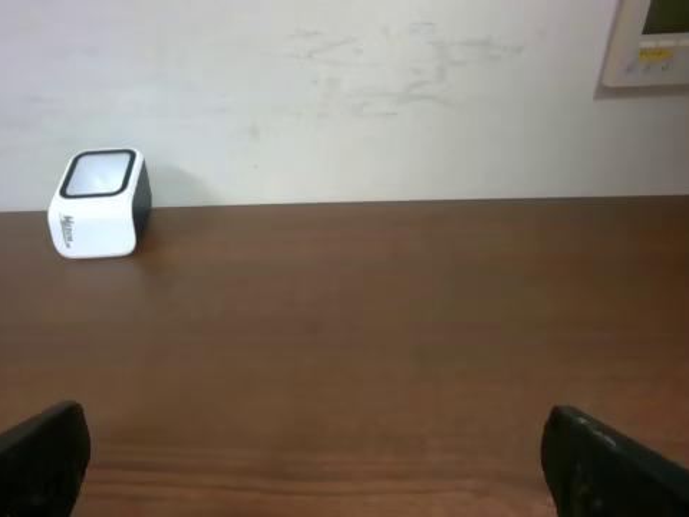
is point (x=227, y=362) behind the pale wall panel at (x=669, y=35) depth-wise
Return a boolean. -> False
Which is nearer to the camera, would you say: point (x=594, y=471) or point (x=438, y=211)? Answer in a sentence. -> That would be point (x=594, y=471).
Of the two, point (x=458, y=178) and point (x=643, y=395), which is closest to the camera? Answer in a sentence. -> The closer one is point (x=643, y=395).
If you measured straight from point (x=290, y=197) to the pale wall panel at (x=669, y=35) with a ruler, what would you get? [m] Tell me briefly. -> 0.484m
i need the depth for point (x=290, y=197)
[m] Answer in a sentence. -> I'd say 0.634m.
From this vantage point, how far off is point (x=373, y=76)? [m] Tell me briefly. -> Around 0.562m.
